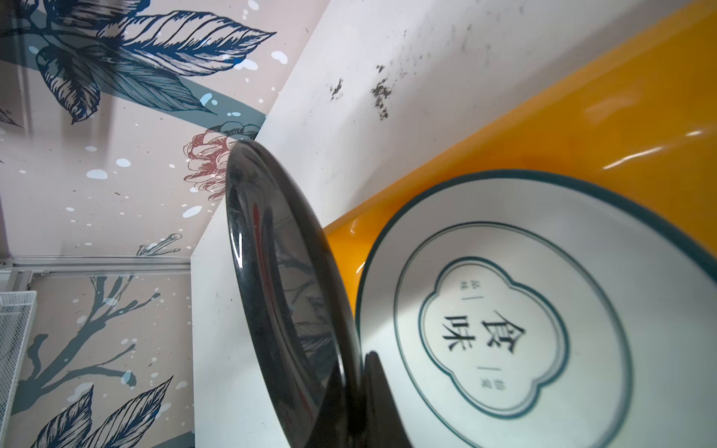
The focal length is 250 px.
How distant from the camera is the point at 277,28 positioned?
0.412 metres

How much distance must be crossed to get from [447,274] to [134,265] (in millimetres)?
974

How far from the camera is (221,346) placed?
569mm

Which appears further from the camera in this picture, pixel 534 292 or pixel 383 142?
pixel 383 142

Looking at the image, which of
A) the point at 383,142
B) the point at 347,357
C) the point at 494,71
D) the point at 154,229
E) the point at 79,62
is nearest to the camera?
the point at 347,357

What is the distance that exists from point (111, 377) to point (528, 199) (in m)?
0.974

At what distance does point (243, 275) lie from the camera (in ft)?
0.600

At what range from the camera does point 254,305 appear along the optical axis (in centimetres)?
17.9

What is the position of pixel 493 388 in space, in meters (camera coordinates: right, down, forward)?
(0.073, 0.085, 0.135)

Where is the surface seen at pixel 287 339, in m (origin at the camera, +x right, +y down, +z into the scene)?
(-0.044, 0.069, 0.157)

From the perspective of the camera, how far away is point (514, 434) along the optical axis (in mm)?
127

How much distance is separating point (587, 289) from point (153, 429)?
3.145 ft

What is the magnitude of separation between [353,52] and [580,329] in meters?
0.353

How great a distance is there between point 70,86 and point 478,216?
2.008ft

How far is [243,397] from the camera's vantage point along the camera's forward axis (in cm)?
46.2

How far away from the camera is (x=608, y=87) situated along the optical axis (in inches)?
4.28

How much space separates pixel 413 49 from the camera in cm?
26.4

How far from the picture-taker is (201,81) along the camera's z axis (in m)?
0.446

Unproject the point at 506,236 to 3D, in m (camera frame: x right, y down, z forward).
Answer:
(0.081, 0.009, 0.136)

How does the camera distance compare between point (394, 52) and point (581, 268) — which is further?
point (394, 52)

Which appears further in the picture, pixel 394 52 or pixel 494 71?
pixel 394 52

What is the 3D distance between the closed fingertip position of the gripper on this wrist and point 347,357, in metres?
0.020

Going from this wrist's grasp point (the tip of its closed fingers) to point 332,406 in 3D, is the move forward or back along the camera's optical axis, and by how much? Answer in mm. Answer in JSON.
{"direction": "back", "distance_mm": 26}

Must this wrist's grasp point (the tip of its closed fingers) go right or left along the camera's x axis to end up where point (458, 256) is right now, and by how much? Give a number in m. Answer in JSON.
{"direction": "right", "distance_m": 0.063}

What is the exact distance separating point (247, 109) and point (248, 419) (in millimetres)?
543

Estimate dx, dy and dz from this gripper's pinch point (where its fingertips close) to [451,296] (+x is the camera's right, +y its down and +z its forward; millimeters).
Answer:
(59, -6, 62)

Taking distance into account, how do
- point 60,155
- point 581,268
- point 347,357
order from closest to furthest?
point 347,357, point 581,268, point 60,155
